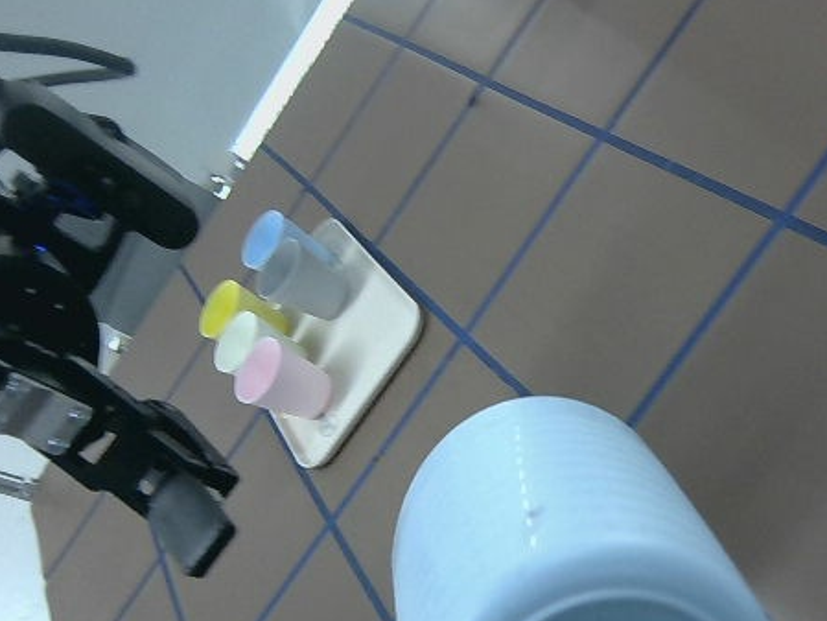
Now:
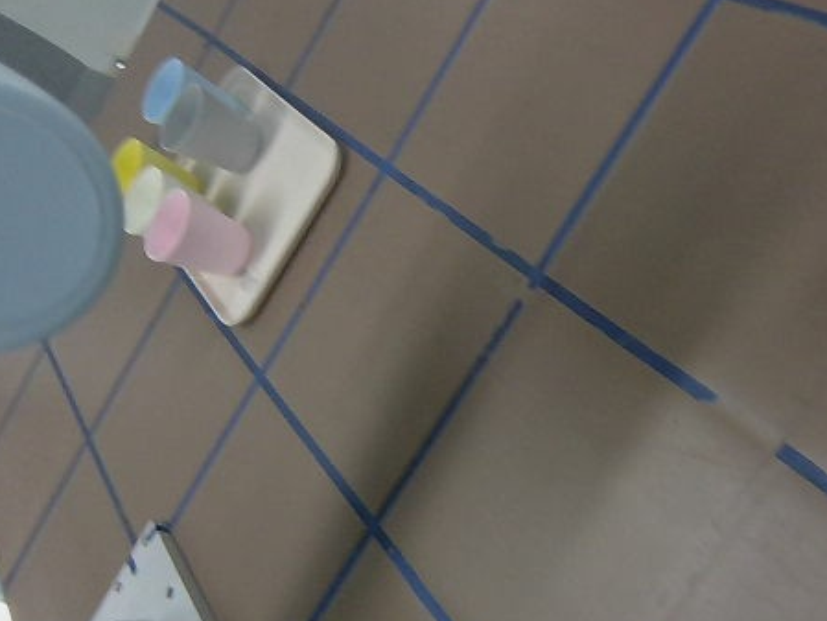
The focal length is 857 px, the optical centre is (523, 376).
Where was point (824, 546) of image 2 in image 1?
out of view
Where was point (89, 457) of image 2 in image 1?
[160, 576]
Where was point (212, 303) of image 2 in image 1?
[291, 443]
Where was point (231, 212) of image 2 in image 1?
[315, 357]
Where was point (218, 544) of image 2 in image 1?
out of view
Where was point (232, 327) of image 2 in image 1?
[309, 469]
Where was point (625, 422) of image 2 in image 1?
out of view
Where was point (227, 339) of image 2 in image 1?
[302, 480]
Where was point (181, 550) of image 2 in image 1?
out of view
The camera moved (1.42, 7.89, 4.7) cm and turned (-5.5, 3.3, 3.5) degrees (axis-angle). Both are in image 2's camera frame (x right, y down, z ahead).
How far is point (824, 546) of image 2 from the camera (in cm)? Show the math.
Match in image 1: out of view, so can't triangulate
Estimated depth ≈ 46.5 cm
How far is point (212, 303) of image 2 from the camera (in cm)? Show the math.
Match in image 1: (291, 443)
Lens distortion: small
With the camera's turn undone = (291, 443) rotated by (5.5, -3.3, -3.5) degrees = (240, 377)
Parallax in y = 377 − 303 = 74 px
Pixels from centre = 377 − 376 = 1 px
Depth = (focal length × move down − pixels from centre × move ahead) ÷ parallax = (857 × 7.89 − 1 × 4.7) ÷ 74 = (6761.73 − 4.7) ÷ 74 = 6757.03 ÷ 74 = 91.3 cm
